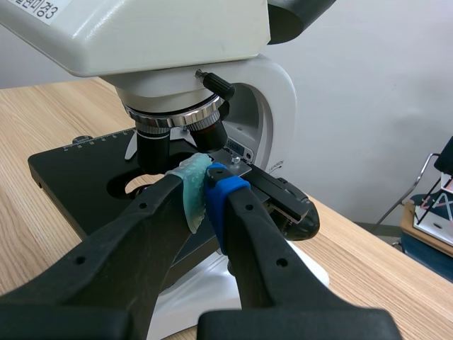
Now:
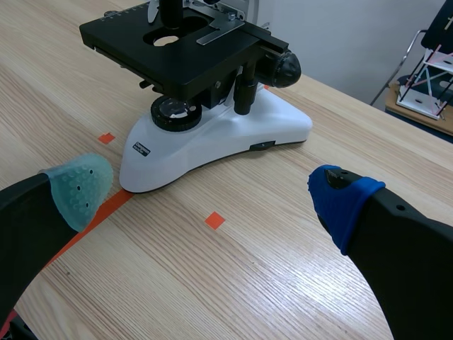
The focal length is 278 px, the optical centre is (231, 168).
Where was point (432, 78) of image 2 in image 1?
[450, 203]
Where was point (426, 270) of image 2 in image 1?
on the gripper
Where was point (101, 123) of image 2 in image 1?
[63, 245]
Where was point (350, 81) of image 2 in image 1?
[360, 191]
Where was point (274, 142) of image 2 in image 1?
hidden
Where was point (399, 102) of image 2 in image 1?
[416, 225]
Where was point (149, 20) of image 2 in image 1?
[126, 157]
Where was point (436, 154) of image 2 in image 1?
out of view
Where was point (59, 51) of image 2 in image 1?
[51, 145]
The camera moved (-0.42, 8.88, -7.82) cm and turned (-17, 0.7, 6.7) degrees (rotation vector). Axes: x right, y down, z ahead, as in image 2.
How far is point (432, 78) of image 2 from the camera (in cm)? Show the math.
In image 1: (450, 203)
Lens distortion: too large to triangulate
Estimated depth ≈ 102.9 cm
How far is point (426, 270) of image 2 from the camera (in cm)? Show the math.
In image 1: it moves with the camera, so can't triangulate
Estimated depth ≈ 6.7 cm
